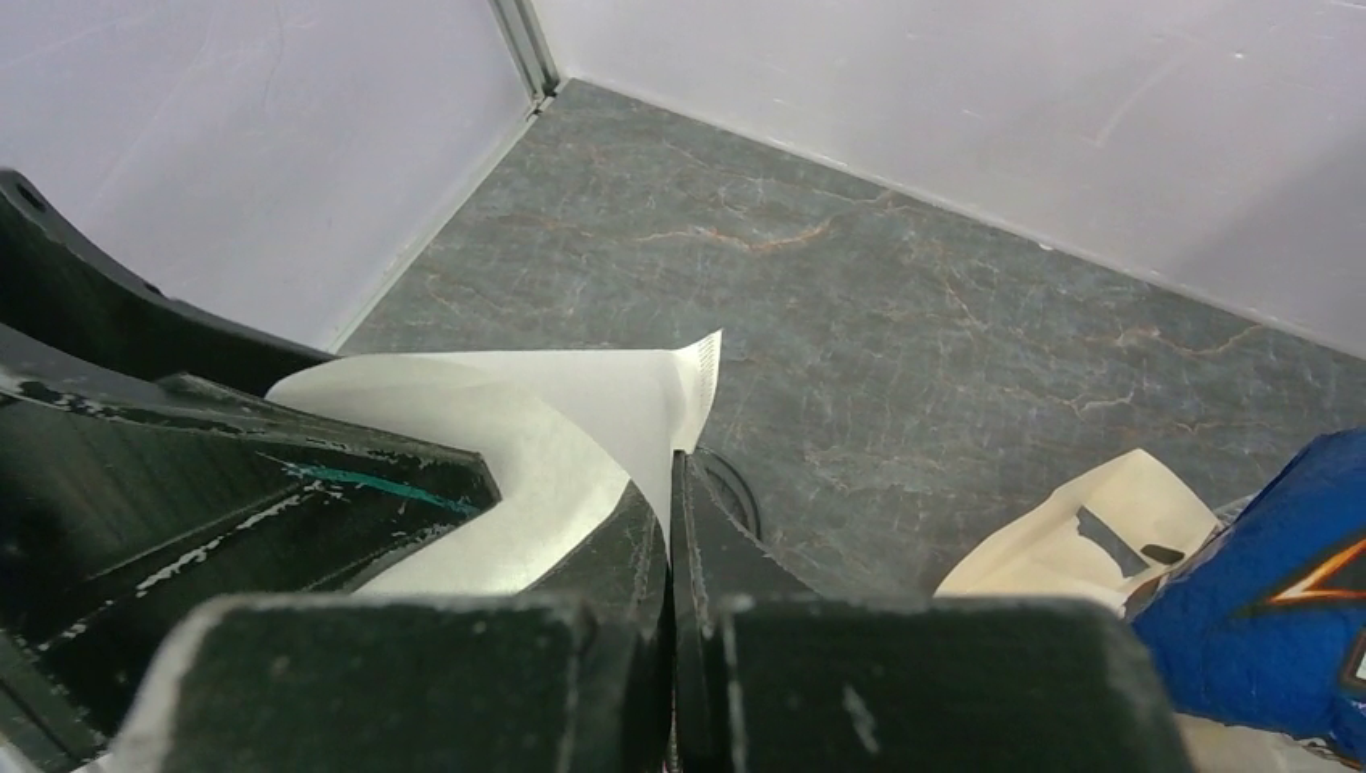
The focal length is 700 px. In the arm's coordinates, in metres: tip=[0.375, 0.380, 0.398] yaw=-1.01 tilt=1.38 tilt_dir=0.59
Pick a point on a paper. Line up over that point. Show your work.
Paper: pixel (575, 419)
Spot straight below the gripper: (757, 669)
Error right in the image ≈ -0.022 m
Error up in the image ≈ 0.012 m
Image right, in the arm's axes = (cos(yaw), sin(yaw)) = (cos(-1.01), sin(-1.01)) = (0.532, -0.847)
Image up, in the arm's axes = (-sin(yaw), cos(yaw)) = (0.847, 0.532)
Move = error right × image right + error up × image up = -0.022 × (0.532, -0.847) + 0.012 × (0.847, 0.532) = (-0.002, 0.025) m
Goal = tip + move = (0.375, 0.380) + (-0.002, 0.025) = (0.373, 0.405) m
Length of the move = √((-0.002)² + 0.025²) = 0.025 m
Lined up already (within 0.02 m)? 0.025 ≥ 0.02, so no
